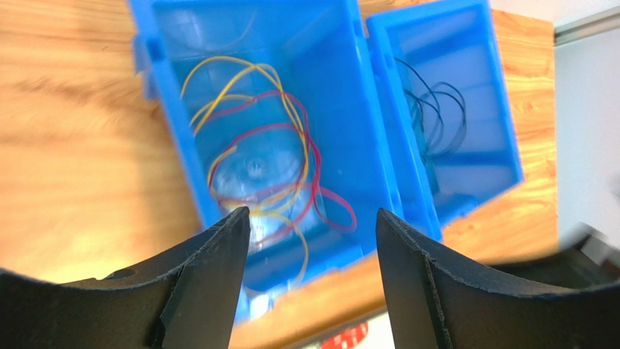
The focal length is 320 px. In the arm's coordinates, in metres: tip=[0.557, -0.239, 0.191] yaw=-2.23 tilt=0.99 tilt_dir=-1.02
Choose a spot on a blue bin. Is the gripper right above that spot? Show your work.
Blue bin: at (436, 34)
Going straight down, the gripper lands at: (228, 199)
Error right in the picture ≈ 0.204 m
Error up in the picture ≈ 0.181 m
Picture right, in the arm's axes = (cos(yaw), sin(yaw)) = (cos(-2.23), sin(-2.23)) = (-0.612, -0.790)
Picture up, in the arm's axes = (-sin(yaw), cos(yaw)) = (0.790, -0.612)
Move = error right * picture right + error up * picture up = 0.204 * (-0.612, -0.790) + 0.181 * (0.790, -0.612) = (0.018, -0.272) m
Target = tip + move = (0.557, -0.239) + (0.018, -0.272) = (0.575, -0.511) m
Length of the move = sqrt(0.018^2 + (-0.272)^2) = 0.273 m
Lined up (within 0.02 m)? 0.273 >= 0.02, so no
